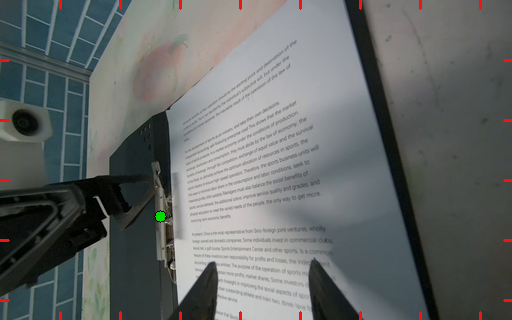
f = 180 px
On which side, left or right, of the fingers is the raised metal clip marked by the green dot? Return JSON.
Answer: {"value": "left"}
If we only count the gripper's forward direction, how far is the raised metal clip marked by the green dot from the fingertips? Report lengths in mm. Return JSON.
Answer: {"value_mm": 104}
